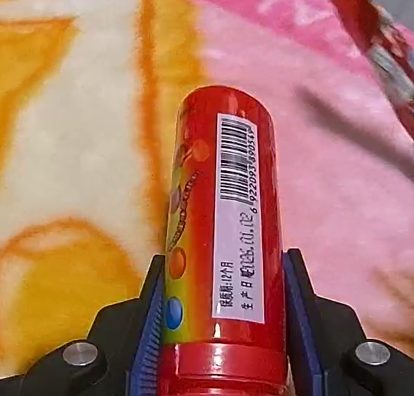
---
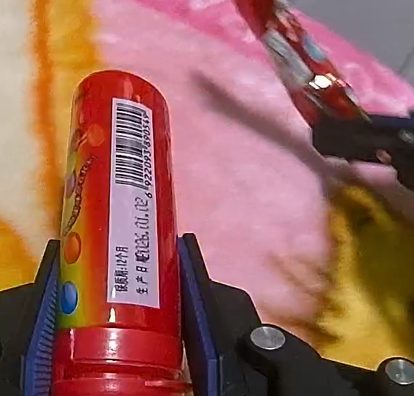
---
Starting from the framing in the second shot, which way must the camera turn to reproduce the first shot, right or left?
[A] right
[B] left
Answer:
[B]
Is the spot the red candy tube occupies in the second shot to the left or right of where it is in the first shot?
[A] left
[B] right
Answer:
[A]
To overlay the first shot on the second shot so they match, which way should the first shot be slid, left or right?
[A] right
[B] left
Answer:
[B]
